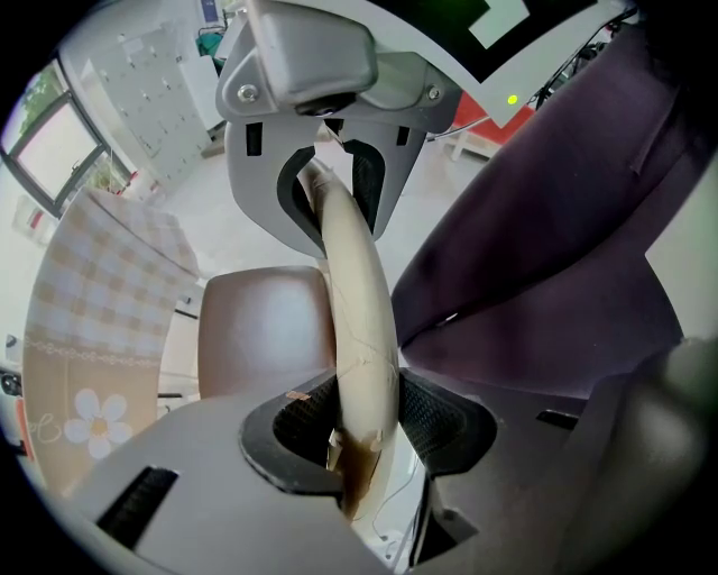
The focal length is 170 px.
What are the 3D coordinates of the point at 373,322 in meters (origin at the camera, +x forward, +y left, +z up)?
(0.081, -0.005, -0.017)

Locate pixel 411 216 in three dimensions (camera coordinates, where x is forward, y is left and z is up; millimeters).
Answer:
(977, -304, 438)

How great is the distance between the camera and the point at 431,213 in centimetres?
99.4

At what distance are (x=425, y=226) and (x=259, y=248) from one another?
0.995m

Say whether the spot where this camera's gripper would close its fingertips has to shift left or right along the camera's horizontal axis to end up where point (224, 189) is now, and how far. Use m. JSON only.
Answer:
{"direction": "left", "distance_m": 1.176}

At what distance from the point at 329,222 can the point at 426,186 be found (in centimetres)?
128.9

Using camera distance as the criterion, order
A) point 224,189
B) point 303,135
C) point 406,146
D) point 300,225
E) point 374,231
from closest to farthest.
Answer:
point 303,135
point 406,146
point 300,225
point 374,231
point 224,189

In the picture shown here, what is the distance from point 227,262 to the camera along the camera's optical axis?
84.4 centimetres

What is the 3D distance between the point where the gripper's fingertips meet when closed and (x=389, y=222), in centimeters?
95.7

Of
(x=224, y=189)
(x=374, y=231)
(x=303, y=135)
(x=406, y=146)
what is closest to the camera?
(x=303, y=135)

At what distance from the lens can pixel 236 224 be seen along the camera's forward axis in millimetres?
949

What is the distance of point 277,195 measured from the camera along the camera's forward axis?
0.248ft

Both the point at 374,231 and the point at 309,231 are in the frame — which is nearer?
the point at 309,231

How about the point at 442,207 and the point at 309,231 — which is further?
the point at 442,207

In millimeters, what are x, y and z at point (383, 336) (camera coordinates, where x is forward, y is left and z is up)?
(80, -10, -24)

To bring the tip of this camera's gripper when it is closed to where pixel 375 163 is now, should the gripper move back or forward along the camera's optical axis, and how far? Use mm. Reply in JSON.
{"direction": "back", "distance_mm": 28}

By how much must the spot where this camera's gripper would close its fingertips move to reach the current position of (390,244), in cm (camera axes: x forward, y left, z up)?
(79.3, -15.2, 28.8)

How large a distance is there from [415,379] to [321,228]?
0.342ft

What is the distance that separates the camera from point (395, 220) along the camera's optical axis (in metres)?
0.957

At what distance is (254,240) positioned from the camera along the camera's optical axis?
90.3cm

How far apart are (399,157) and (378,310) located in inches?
3.34

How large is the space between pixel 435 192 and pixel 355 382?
4.390ft

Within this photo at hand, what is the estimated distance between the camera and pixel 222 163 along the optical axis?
1262 millimetres

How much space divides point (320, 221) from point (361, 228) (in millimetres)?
27

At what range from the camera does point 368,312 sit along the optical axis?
0.083m

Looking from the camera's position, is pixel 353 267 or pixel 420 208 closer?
pixel 353 267

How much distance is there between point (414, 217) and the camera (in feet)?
3.198
